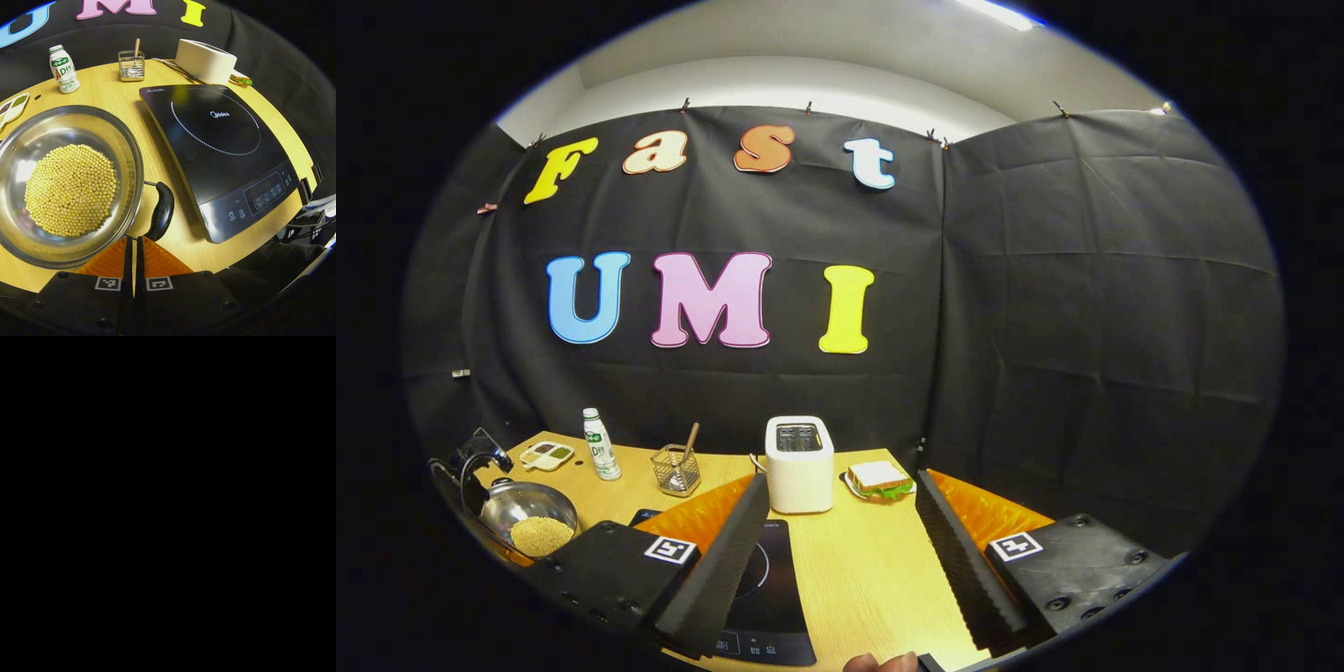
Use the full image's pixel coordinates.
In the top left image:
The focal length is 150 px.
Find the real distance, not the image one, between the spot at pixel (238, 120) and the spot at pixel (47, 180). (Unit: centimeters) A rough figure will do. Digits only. 39
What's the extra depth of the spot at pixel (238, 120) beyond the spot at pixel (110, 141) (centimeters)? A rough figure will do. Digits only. 5
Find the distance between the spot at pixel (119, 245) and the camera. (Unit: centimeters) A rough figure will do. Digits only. 11
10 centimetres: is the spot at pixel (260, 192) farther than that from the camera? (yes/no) yes
